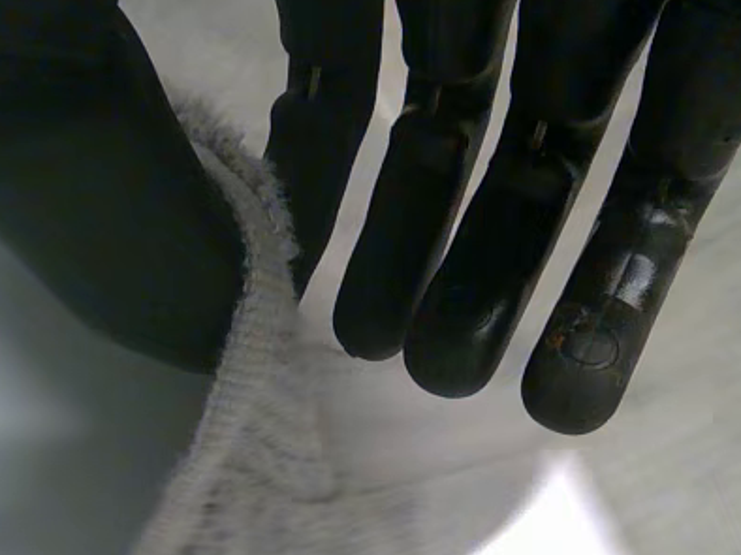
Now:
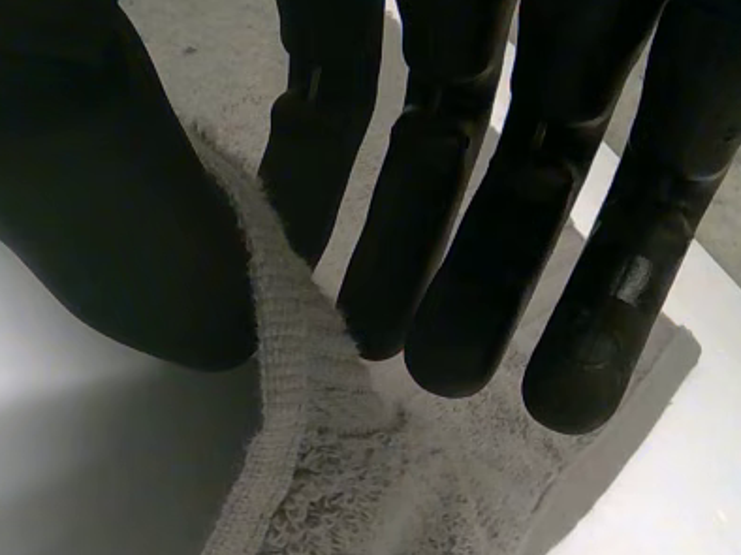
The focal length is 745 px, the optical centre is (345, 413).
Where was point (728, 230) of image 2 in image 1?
[599, 474]
